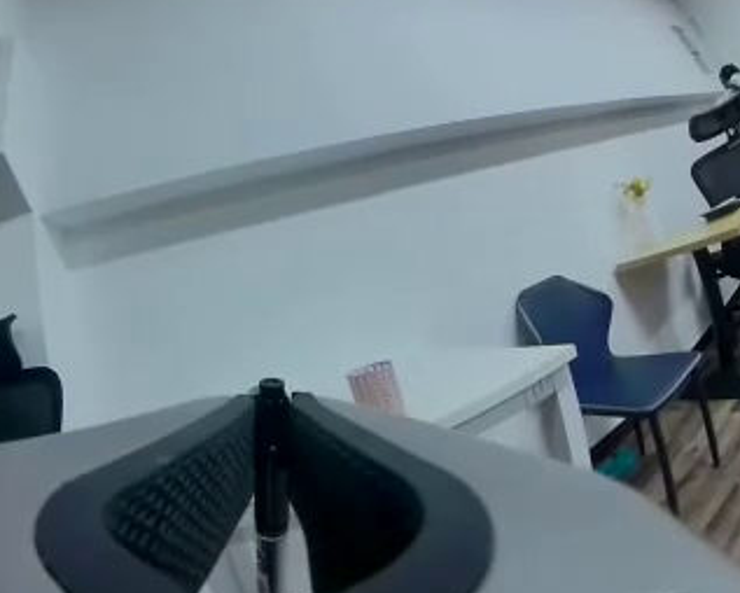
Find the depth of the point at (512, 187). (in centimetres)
About 153.7 centimetres.
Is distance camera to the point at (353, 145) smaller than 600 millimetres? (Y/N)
N.
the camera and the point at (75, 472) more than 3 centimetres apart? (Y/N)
Y.
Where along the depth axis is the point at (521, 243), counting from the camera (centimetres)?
About 149.4 centimetres.
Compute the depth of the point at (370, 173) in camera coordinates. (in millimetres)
About 1312 millimetres.
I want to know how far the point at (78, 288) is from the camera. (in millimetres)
About 904 millimetres.
